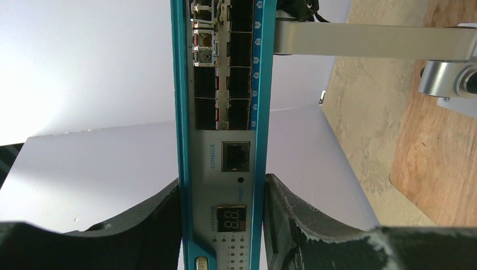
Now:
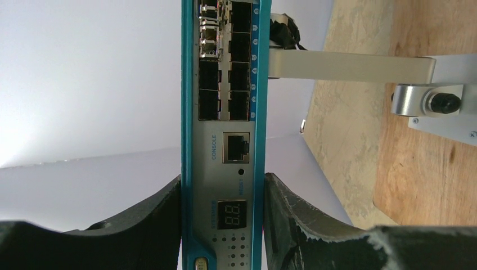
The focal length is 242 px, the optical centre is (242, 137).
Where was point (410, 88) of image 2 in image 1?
[444, 65]
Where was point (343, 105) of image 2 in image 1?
[366, 77]
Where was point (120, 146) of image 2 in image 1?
[137, 116]
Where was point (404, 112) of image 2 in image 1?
[433, 92]
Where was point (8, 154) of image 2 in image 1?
[36, 123]
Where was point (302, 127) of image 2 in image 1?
[321, 99]
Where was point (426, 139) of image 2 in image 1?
[456, 119]
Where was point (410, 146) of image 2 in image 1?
[437, 126]
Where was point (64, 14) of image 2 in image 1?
out of view
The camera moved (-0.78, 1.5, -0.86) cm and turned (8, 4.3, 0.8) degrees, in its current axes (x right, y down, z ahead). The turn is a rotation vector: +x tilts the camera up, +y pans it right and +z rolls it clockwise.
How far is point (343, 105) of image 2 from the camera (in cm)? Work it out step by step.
Same point in image 1: (366, 77)
Lens distortion: small
Without the rotation = (366, 77) rotated by (-8, -4.3, -0.8) degrees = (341, 112)
Shift in y = 112 - 105 = 7 px, too small to triangulate
Depth ≈ 53.8 cm
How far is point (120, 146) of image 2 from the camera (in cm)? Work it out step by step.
Same point in image 1: (137, 116)
Lens distortion: small
Without the rotation = (137, 116) rotated by (-8, -4.3, -0.8) degrees = (115, 151)
Shift in x = 115 - 120 = -5 px, too small to triangulate
Depth ≈ 70.9 cm
